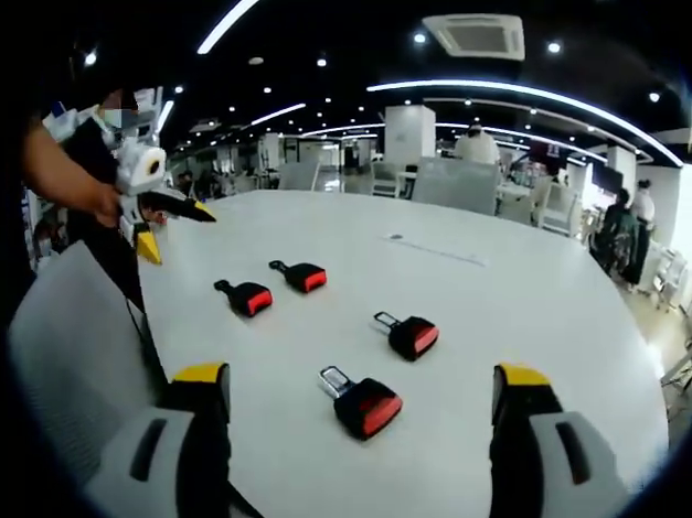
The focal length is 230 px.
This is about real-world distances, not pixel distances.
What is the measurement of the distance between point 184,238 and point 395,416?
863 mm

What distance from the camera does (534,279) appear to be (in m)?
0.404

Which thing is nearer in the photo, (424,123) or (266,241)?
(266,241)

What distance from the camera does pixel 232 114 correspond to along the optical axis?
15.305 ft

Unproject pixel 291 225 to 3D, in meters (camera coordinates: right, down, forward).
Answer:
(-0.184, -0.115, 0.775)

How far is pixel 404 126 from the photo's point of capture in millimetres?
4385

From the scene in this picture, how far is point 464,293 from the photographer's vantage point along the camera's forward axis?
37.1 cm

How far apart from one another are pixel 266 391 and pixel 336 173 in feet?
20.052

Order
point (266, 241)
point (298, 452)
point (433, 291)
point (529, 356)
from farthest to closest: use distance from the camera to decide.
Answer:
point (266, 241)
point (433, 291)
point (529, 356)
point (298, 452)

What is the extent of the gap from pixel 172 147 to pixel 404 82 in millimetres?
6421

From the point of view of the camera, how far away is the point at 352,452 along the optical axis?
14.7 cm

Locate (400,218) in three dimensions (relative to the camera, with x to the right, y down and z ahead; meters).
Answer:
(0.196, -0.147, 0.824)

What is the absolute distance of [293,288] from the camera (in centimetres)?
39.8

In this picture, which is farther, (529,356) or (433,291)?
(433,291)

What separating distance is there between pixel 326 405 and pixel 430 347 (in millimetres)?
138

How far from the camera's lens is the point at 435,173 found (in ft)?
3.630

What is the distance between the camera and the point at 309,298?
1.215 feet

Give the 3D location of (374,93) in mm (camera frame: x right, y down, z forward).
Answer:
(625, -3810, 4321)

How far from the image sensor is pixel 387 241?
60.8 cm

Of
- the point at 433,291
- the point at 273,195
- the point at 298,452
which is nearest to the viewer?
the point at 298,452

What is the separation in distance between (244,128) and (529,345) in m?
7.727

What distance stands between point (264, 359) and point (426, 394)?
187 millimetres

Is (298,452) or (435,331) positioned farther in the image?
(435,331)
